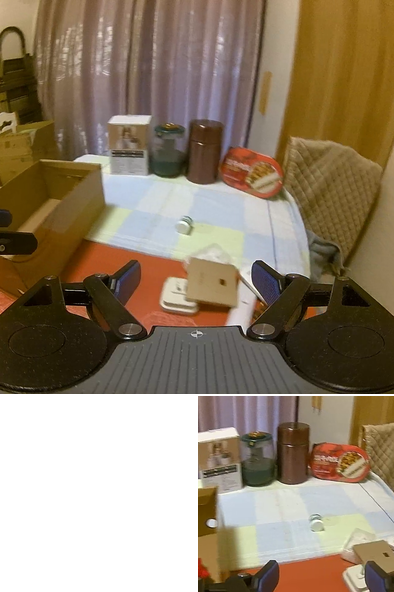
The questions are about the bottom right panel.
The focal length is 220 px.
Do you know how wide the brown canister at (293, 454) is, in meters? 0.106 meters.
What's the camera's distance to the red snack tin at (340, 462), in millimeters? 754 millimeters.
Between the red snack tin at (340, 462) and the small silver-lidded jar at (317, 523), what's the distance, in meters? 0.304 meters.
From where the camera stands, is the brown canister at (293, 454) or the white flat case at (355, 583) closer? The white flat case.
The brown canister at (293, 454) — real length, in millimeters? 211 millimeters.
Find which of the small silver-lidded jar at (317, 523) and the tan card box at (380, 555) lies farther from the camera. The small silver-lidded jar.
